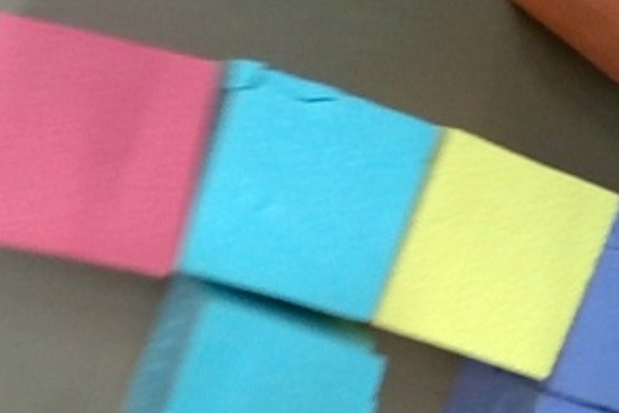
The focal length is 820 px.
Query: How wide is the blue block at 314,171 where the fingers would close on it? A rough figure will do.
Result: ~6 centimetres
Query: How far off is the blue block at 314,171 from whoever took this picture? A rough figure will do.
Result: ~22 centimetres
